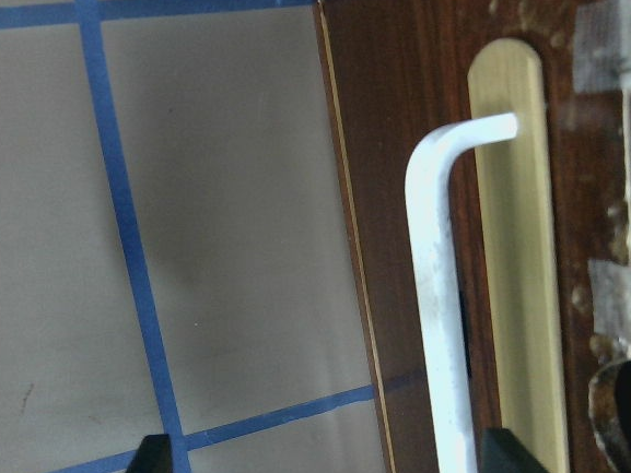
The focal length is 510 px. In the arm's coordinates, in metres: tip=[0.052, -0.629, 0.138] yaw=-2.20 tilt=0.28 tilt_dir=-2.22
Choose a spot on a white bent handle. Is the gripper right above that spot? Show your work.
White bent handle: at (437, 150)
Going straight down, the gripper lands at: (240, 332)
Error right in the picture ≈ 0.028 m
Error up in the picture ≈ 0.090 m
Picture right, in the arm's axes = (cos(yaw), sin(yaw)) = (cos(-2.20), sin(-2.20)) = (-0.589, -0.808)
Picture up, in the arm's axes = (-sin(yaw), cos(yaw)) = (0.808, -0.589)
Move = error right × picture right + error up × picture up = 0.028 × (-0.589, -0.808) + 0.090 × (0.808, -0.589) = (0.056, -0.076) m
Goal = tip + move = (0.052, -0.629) + (0.056, -0.076) = (0.108, -0.705) m
Distance to move = √(0.056² + (-0.076)²) = 0.094 m
Lined up (within 0.02 m)? 0.094 ≥ 0.02, so no
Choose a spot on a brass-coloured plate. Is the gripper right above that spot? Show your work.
Brass-coloured plate: at (505, 81)
Going straight down, the gripper lands at: (240, 332)
Error right in the picture ≈ 0.052 m
Error up in the picture ≈ 0.109 m
Picture right, in the arm's axes = (cos(yaw), sin(yaw)) = (cos(-2.20), sin(-2.20)) = (-0.589, -0.808)
Picture up, in the arm's axes = (-sin(yaw), cos(yaw)) = (0.808, -0.589)
Move = error right × picture right + error up × picture up = 0.052 × (-0.589, -0.808) + 0.109 × (0.808, -0.589) = (0.057, -0.106) m
Goal = tip + move = (0.052, -0.629) + (0.057, -0.106) = (0.109, -0.735) m
Distance to move = √(0.057² + (-0.106)²) = 0.120 m
Lined up (within 0.02 m)? 0.120 ≥ 0.02, so no
